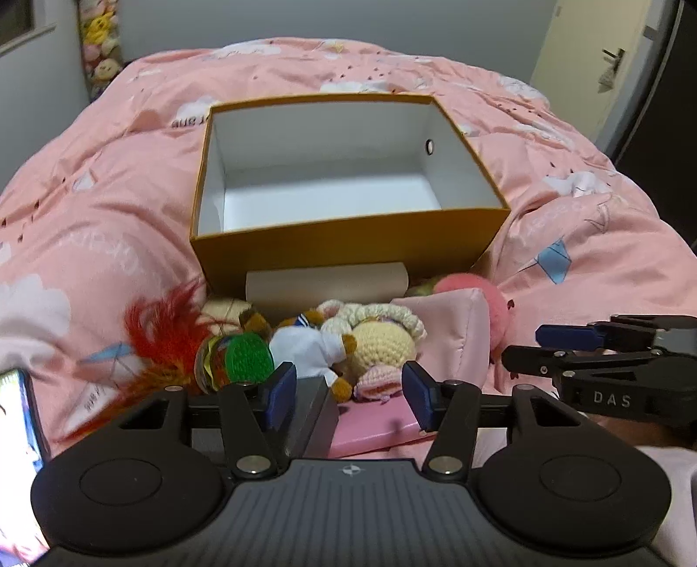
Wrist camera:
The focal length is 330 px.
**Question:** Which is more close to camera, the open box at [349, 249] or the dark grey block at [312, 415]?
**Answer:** The dark grey block.

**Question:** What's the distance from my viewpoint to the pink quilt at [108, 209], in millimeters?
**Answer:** 244 millimeters.

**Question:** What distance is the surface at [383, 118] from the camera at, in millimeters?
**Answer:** 394 millimeters.

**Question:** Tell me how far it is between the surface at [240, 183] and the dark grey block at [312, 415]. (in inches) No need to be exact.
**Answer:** 14 inches.

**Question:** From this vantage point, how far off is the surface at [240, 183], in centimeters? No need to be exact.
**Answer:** 42 centimeters.

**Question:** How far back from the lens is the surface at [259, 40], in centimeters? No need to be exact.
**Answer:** 95 centimeters.

